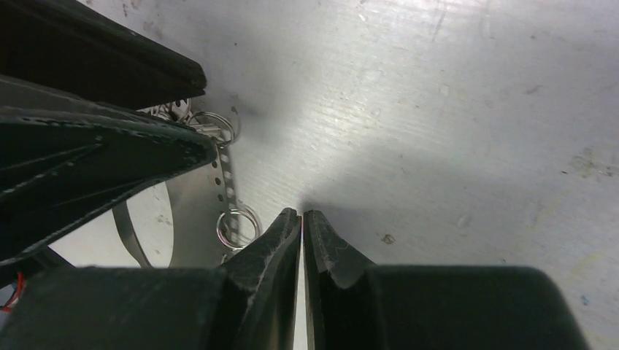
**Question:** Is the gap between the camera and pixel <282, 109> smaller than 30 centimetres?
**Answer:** yes

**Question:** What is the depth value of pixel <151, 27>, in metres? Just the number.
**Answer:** 0.161

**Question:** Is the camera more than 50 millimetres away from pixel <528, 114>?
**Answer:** yes

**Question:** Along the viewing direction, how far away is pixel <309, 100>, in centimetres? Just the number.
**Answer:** 13.5

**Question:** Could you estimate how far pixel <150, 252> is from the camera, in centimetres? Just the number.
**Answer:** 23.6

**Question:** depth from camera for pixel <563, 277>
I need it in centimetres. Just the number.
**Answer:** 11.3

